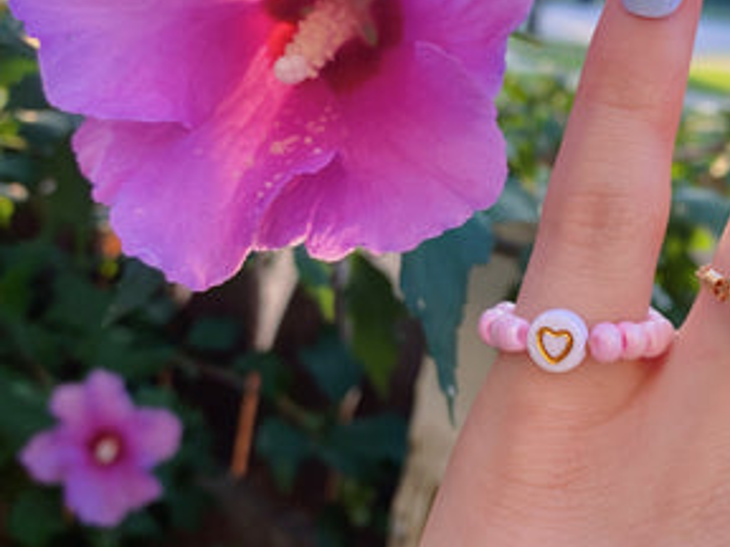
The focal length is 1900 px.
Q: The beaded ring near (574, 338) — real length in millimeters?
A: 21
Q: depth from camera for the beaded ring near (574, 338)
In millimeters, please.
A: 214
